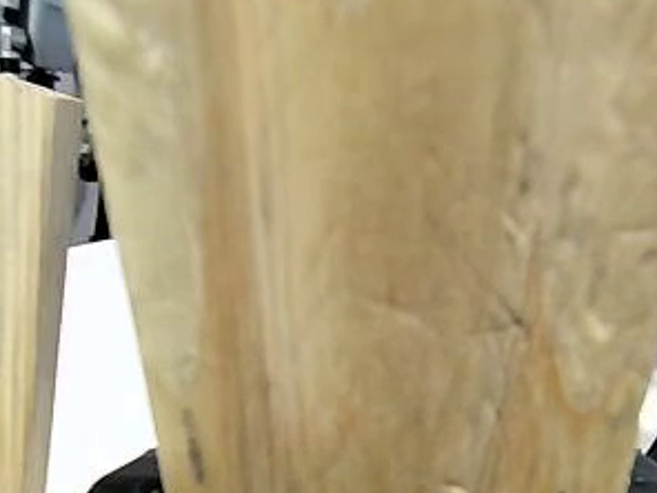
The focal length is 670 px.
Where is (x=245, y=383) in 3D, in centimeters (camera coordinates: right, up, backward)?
(-0.7, -1.2, -5.7)

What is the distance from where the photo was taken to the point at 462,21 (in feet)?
0.158

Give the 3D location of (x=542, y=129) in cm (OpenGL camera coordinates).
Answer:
(1.5, 0.8, -5.0)

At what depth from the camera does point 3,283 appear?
0.723ft

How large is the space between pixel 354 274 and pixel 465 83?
0.62 inches

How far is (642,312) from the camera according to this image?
0.052m

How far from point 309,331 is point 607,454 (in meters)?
0.028

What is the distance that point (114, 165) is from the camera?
0.057 meters

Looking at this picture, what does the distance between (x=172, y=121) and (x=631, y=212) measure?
3.5 cm

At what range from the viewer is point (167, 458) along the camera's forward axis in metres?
0.062

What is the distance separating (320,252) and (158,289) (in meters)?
0.014

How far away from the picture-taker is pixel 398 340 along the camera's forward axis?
54 mm

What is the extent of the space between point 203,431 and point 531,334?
0.098 ft

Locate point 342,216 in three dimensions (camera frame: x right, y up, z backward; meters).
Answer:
(0.001, 0.002, -0.053)

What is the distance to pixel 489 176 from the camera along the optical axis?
0.051 meters

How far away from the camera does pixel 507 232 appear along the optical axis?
0.169 feet

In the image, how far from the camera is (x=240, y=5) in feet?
0.167

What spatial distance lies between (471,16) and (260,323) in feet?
0.089
